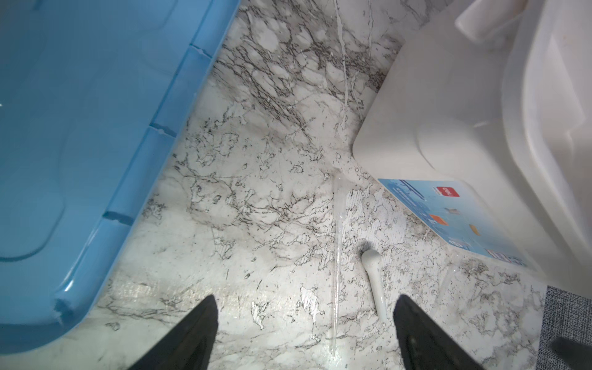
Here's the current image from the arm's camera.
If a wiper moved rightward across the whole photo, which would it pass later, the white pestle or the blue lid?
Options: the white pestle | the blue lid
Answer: the white pestle
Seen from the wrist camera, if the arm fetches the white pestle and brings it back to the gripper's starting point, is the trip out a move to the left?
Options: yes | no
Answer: no
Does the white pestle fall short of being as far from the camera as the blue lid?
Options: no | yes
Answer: no
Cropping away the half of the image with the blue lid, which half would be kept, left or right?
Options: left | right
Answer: right
